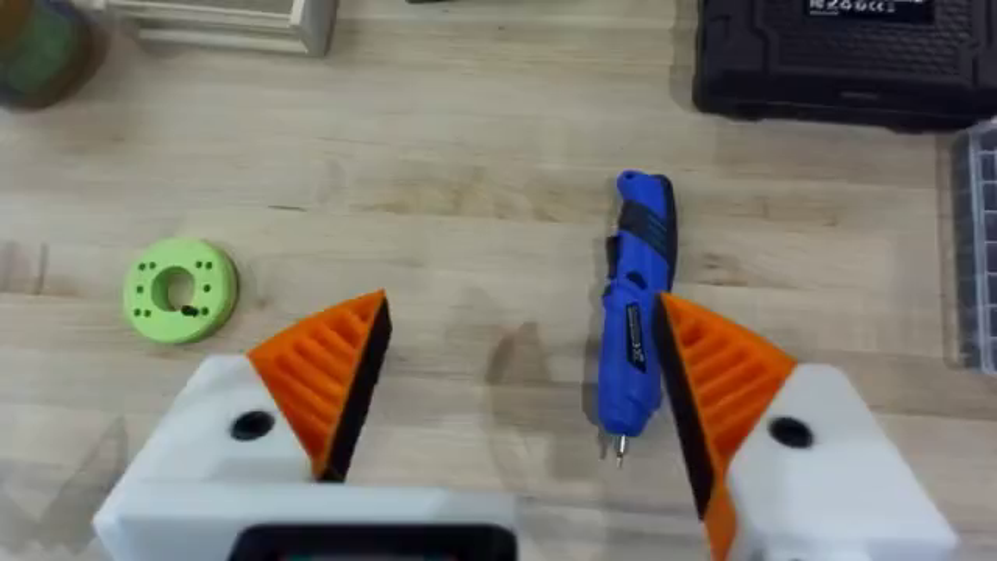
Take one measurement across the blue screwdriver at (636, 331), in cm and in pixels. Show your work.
Physical size ≈ 20.0 cm
Edges: (630, 437), (646, 174)
Apparent size = √((646 − 630)² + (437 − 174)²) = 263 px
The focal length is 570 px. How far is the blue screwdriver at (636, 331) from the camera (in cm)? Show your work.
Distance from the camera = focal length × physical size ÷ apparent size = 570 × 20.0 ÷ 263 = 43.3 cm
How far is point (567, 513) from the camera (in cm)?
43.8
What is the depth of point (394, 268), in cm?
48.1
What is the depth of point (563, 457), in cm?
44.6
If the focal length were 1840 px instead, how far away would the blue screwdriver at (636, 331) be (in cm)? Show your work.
Distance from the camera = focal length × physical size ÷ apparent size = 1840 × 20.0 ÷ 263 = 139.9 cm
